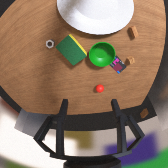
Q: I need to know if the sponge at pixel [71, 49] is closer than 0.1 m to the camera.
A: No
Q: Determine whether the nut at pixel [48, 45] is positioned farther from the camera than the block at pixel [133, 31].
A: Yes
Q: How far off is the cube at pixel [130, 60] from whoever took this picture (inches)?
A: About 10.5 in
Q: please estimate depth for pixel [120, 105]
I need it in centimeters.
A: About 55.0 cm
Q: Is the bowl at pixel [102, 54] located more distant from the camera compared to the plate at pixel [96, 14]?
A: Yes
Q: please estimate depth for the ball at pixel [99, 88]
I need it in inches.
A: About 14.4 in
